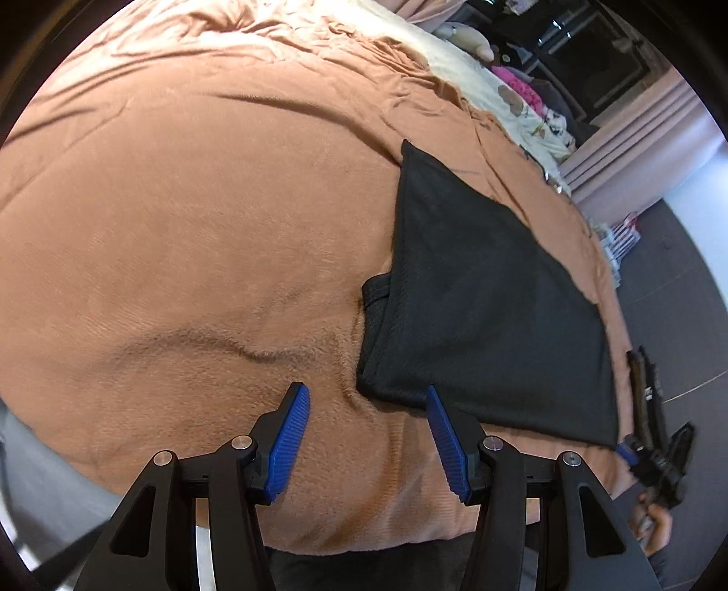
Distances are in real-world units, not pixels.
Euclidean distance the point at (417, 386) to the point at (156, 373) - 12 cm
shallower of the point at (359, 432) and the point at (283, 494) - the point at (283, 494)
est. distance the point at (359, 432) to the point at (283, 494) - 4 cm
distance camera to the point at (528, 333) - 22 cm
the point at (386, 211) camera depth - 20 cm
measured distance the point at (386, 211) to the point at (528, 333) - 16 cm
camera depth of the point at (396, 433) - 12 cm
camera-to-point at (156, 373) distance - 9 cm
